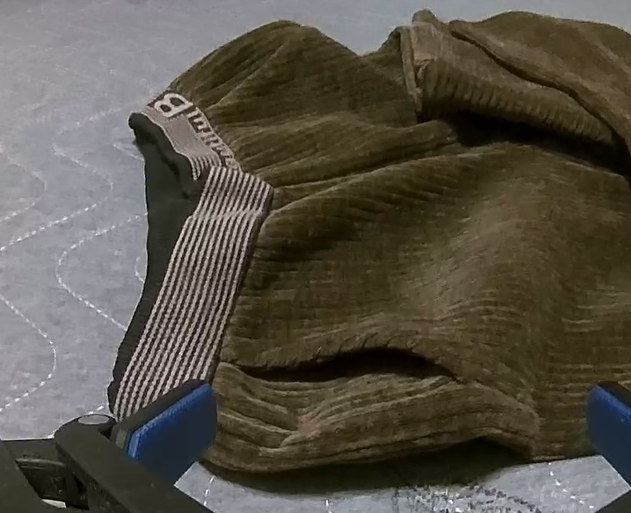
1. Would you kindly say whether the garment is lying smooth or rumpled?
Rumpled
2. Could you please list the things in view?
An olive-brown ribbed garment with a striped band lies on a grey stitched fabric surface, with blue-padded black gripper fingers at the edge.
3. Tell me which of the point at x=336, y=136 and the striped grey waistband at x=199, y=281 sits nearer to the lens.
The striped grey waistband at x=199, y=281
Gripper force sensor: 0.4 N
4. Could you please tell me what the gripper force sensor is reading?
0.4 N
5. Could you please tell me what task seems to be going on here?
Handling or folding a garment
